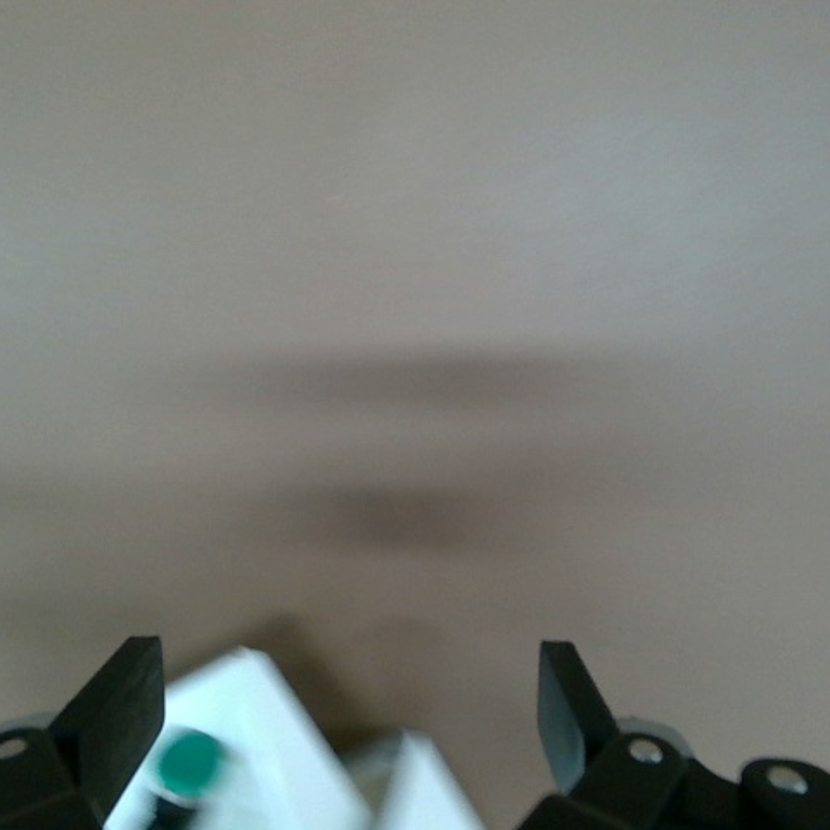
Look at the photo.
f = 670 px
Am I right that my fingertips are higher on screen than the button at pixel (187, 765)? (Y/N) Y
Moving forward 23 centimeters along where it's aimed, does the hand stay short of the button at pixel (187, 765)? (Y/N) N
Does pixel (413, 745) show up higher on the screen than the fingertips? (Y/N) N
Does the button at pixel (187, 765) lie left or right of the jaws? left
